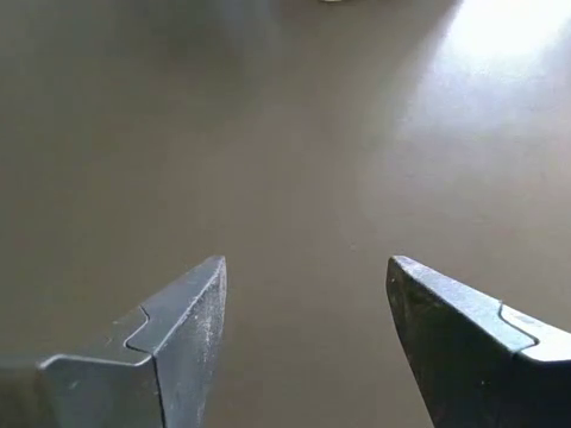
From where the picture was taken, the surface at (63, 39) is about 26.8cm away.
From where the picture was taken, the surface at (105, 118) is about 25.0cm away.
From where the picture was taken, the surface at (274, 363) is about 21.1cm away.
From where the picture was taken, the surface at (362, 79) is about 28.6cm away.
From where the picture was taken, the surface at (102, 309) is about 20.9cm away.
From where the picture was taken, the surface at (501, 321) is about 6.8cm away.
